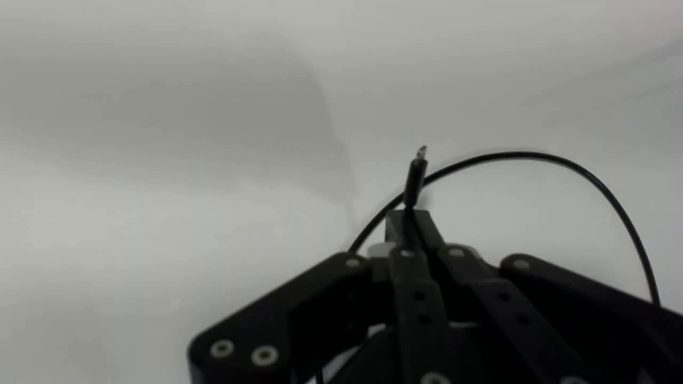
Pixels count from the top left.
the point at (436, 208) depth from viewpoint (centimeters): 22
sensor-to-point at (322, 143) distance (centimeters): 20
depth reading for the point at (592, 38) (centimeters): 27
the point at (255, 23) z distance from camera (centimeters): 20
